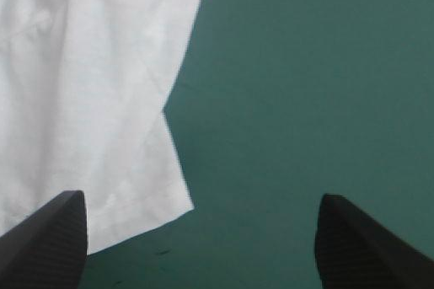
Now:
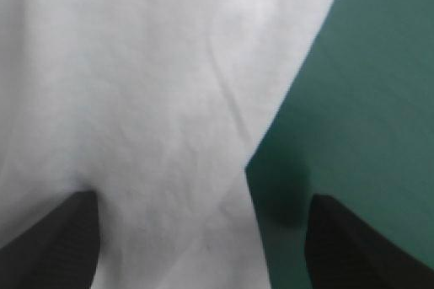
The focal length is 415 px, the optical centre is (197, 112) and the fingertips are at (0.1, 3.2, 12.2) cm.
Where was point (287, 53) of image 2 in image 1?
[176, 54]
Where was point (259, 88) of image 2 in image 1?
[166, 69]
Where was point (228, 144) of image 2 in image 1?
[153, 94]
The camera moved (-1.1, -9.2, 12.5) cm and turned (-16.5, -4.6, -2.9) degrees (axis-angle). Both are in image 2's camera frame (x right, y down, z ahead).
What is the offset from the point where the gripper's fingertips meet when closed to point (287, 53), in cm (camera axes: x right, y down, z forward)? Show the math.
In image 1: (176, 54)
Lens distortion: small
With the camera's turn undone = (176, 54) rotated by (16.5, 4.6, 2.9) degrees = (216, -77)
Shift in y = -77 - 53 = -130 px
Pixels from centre = -77 - 112 = -189 px
Depth = (focal length * move down - pixels from centre * move ahead) / shift = (415 * (-9.2) - (-189) * 12.5) / (-130) = (-3818 - (-2362.5)) / (-130) = -1455.5 / (-130) = 11.2 cm
Right of the camera = (x - centre x) * depth / focal length = (287 - 197) * 11.2 / 415 = 2.4 cm
Down from the camera = (y - centre y) * depth / focal length = (53 - 112) * 11.2 / 415 = -1.6 cm
Offset = (right, down, depth) - fingertips = (2.4, -1.6, 11.2) - (0.1, 3.2, 12.2) = (2.3, -4.8, -1.0) cm
Would closing now pinch that exact spot? no
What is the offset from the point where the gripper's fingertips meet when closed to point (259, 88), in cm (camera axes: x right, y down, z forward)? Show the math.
In image 1: (166, 69)
Lens distortion: small
With the camera's turn undone = (166, 69) rotated by (16.5, 4.6, 2.9) degrees = (204, -60)
Shift in y = -60 - 88 = -148 px
Pixels from centre = -60 - 112 = -172 px
Depth = (focal length * move down - pixels from centre * move ahead) / shift = (415 * (-9.2) - (-172) * 12.5) / (-148) = (-3818 - (-2150)) / (-148) = -1668 / (-148) = 11.3 cm
Right of the camera = (x - centre x) * depth / focal length = (259 - 197) * 11.3 / 415 = 1.7 cm
Down from the camera = (y - centre y) * depth / focal length = (88 - 112) * 11.3 / 415 = -0.7 cm
Offset = (right, down, depth) - fingertips = (1.7, -0.7, 11.3) - (0.1, 3.2, 12.2) = (1.6, -3.9, -0.9) cm
Would closing now pinch that exact spot? no
